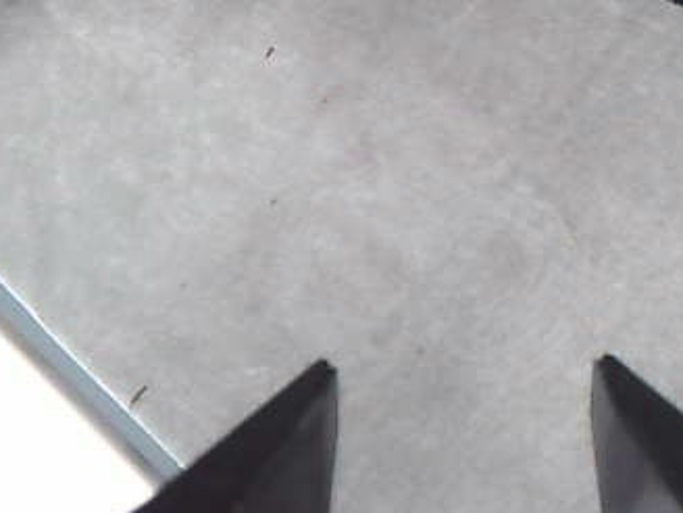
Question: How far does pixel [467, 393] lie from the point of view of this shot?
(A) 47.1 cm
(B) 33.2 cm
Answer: (B)

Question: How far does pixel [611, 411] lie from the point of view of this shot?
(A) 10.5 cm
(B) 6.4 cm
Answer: (A)

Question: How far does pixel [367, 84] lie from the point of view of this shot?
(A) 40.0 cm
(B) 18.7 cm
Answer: (A)

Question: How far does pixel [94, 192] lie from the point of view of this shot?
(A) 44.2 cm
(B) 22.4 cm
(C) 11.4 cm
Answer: (A)

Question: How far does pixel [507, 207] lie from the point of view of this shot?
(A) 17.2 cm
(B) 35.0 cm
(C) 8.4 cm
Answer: (B)

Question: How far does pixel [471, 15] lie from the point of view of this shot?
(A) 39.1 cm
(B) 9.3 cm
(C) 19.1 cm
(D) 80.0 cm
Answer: (A)

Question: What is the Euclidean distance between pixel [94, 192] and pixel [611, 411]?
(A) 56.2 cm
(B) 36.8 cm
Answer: (B)

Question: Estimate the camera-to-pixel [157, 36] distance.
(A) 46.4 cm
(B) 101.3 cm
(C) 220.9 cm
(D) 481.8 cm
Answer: (A)

